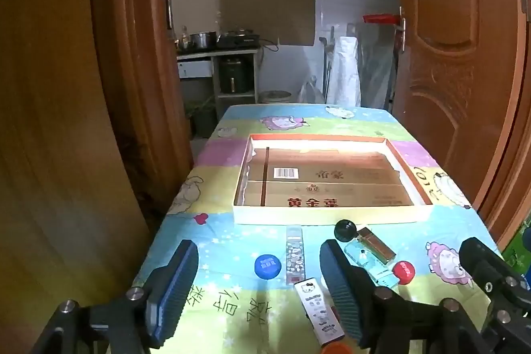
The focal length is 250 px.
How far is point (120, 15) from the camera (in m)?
0.222
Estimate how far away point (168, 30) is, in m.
0.329
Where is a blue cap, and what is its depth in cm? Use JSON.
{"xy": [266, 266], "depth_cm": 26.7}
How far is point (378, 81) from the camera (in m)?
1.548
